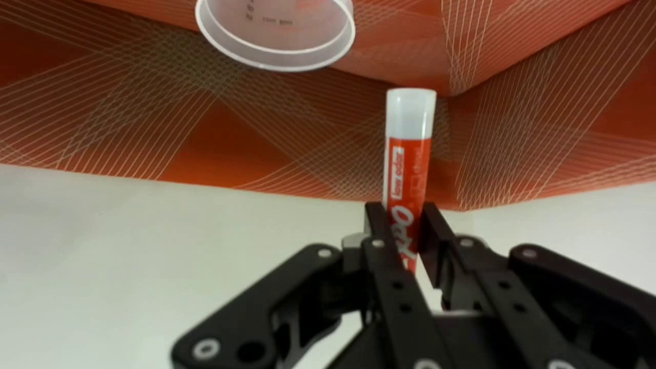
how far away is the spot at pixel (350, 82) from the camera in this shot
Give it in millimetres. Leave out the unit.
1064

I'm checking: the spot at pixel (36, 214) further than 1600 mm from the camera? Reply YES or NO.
NO

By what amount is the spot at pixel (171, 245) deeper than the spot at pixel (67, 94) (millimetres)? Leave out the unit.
179

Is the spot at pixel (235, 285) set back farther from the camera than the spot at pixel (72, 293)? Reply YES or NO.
YES

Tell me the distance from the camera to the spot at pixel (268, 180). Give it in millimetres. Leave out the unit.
969

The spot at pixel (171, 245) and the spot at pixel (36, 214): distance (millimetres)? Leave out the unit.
292

